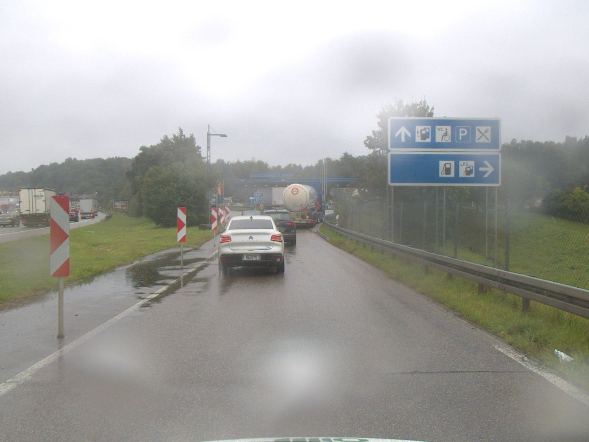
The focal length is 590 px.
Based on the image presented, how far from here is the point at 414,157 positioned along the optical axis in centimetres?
2354

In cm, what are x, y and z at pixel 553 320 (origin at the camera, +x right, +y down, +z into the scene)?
(373, 136, 857)

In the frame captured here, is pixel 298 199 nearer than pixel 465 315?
No

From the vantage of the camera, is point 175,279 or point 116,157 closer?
point 116,157

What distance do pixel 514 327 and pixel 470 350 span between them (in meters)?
1.93

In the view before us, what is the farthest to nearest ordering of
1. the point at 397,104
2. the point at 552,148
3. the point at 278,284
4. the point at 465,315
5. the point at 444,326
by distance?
the point at 397,104
the point at 552,148
the point at 278,284
the point at 465,315
the point at 444,326

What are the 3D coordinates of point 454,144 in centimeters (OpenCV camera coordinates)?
(632, -286, 2355)

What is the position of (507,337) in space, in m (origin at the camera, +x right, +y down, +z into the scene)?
(2.74, 1.43, 7.68)

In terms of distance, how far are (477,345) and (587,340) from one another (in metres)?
1.32

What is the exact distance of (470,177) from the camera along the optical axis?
23.6 metres

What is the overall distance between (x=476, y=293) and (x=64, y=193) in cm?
744

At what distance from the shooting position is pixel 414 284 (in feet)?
44.1

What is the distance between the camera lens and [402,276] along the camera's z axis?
15016 millimetres

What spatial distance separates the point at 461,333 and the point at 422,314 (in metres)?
1.51

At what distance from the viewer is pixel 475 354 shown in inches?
261

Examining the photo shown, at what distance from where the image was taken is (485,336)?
25.1 ft

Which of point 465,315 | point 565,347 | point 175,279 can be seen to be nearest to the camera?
point 565,347

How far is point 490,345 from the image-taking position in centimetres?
713

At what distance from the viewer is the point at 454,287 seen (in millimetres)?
12064

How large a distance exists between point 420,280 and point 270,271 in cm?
371

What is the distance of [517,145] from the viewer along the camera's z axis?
23.2 metres

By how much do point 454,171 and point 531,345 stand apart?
56.1ft

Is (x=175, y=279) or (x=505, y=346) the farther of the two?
(x=175, y=279)
